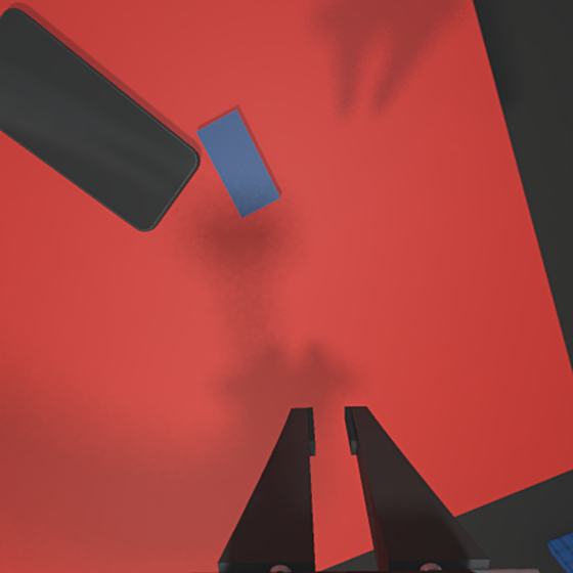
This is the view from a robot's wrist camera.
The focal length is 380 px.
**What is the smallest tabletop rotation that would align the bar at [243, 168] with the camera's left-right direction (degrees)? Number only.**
63

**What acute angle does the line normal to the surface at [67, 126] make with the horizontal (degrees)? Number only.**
90

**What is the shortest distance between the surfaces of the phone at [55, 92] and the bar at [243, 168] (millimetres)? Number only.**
7

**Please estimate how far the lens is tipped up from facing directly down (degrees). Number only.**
15

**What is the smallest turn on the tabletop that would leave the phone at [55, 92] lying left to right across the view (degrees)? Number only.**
39

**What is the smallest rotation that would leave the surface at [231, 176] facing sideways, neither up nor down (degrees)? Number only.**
90

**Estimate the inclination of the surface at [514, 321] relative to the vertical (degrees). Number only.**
90

